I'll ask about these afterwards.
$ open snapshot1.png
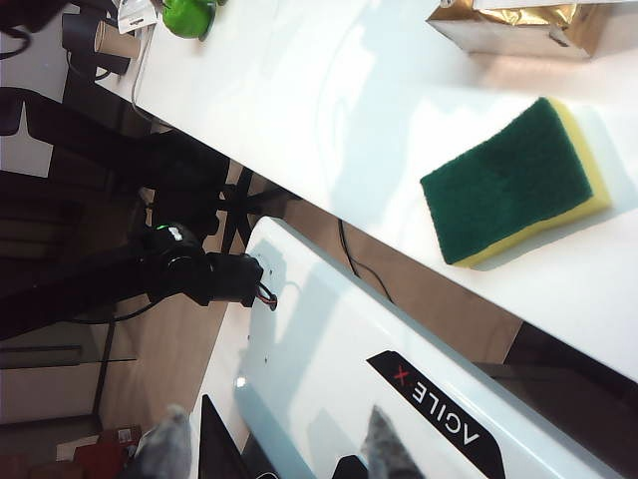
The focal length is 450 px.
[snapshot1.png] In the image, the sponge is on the right.
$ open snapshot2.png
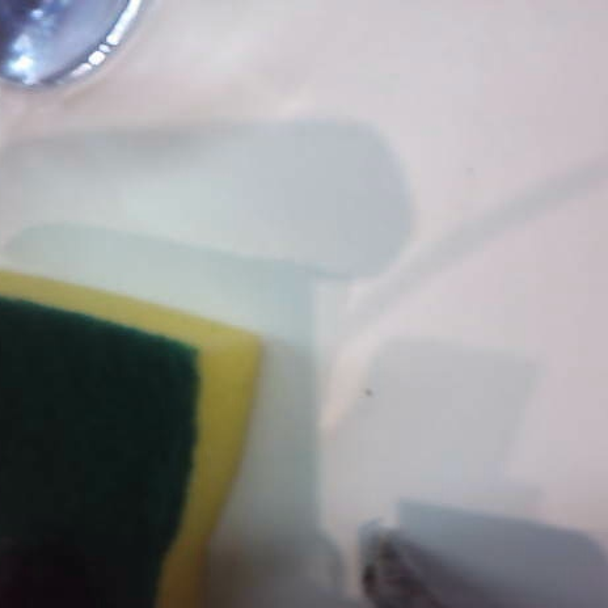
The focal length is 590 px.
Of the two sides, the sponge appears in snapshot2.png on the left.
